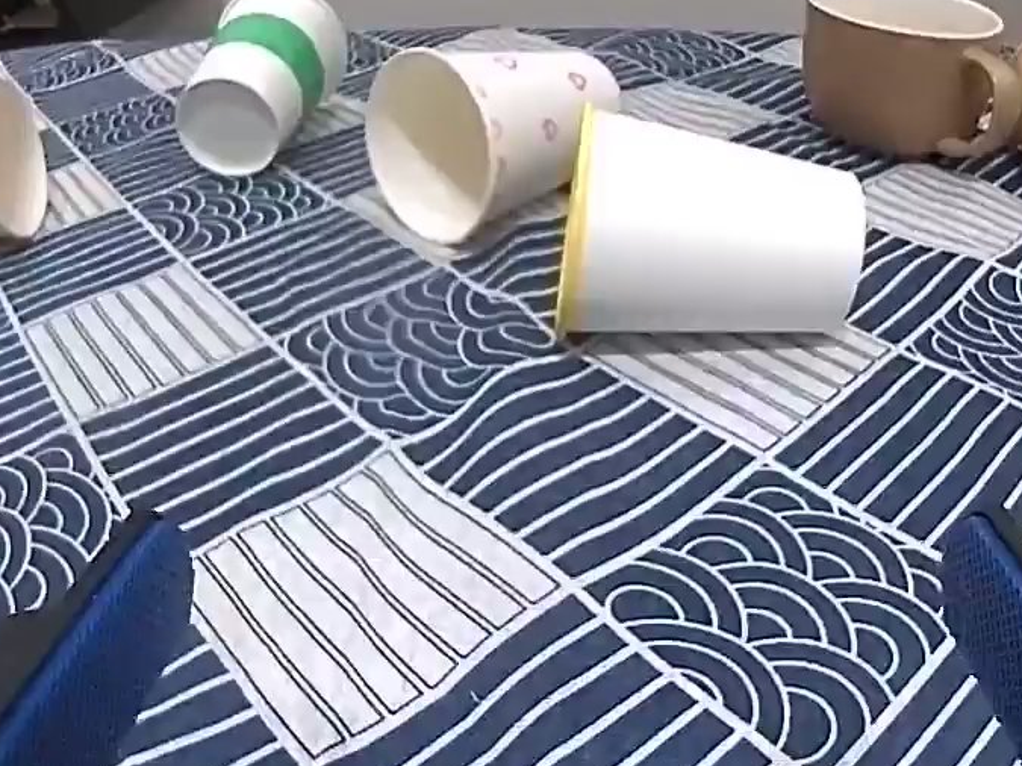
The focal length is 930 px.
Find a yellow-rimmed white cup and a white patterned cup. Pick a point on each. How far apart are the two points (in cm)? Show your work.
Yellow-rimmed white cup: at (710, 250), depth ≈ 27.0 cm
White patterned cup: at (483, 144), depth ≈ 35.1 cm
Difference in the image plane ≈ 8.3 cm
Depth difference = 35.1 − 27.0 = 8.1 cm
Straight-line distance = √(difference in the image plane² + depth difference²) = √(8.3² + 8.1²) = 11.6 cm
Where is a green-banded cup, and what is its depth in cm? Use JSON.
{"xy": [256, 99], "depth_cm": 40.3}
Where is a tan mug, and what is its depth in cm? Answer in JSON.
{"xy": [900, 68], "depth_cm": 39.2}
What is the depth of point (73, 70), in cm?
58.0
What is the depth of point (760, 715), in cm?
17.8
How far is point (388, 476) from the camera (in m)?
0.25
